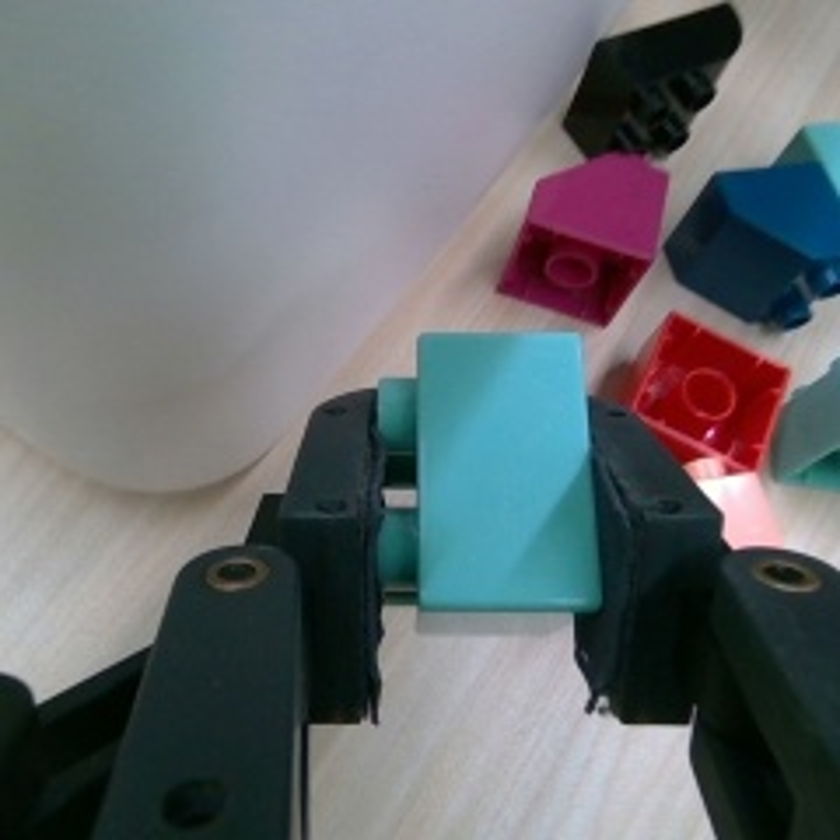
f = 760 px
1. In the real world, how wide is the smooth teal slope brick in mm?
22
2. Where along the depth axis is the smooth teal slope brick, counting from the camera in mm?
93
